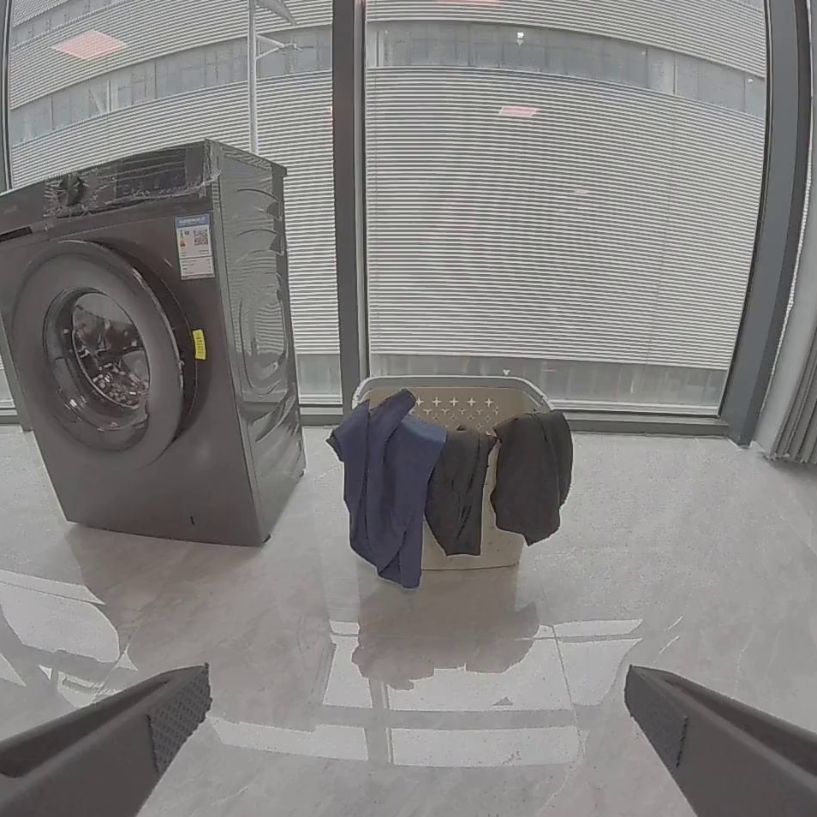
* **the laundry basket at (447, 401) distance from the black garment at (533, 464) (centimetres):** 30.8
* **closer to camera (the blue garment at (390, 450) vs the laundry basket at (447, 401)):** blue garment
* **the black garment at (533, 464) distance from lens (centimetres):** 75.5
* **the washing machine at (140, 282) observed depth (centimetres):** 65.4
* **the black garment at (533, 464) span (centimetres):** 23.2
